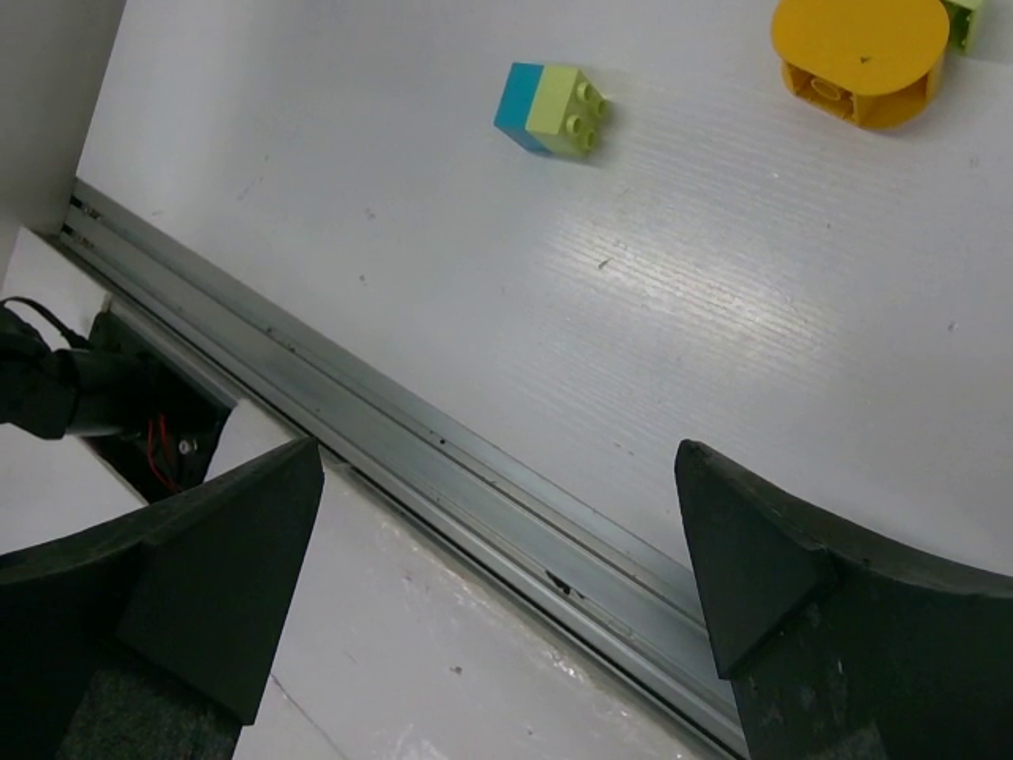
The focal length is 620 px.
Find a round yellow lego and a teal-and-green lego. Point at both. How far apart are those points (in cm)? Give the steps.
Round yellow lego: pixel (863, 59), depth: about 22.4 cm
Teal-and-green lego: pixel (550, 111), depth: about 29.0 cm
Gap across the image: about 11.2 cm
Depth gap = 29.0 - 22.4 = 6.6 cm
Distance = sqrt(gap across the image^2 + depth gap^2) = sqrt(11.2^2 + 6.6^2) = 13.0 cm
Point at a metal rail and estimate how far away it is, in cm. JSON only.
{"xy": [610, 589], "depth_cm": 29.4}
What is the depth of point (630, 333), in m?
0.29
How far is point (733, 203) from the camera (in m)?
0.28
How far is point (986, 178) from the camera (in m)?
0.23
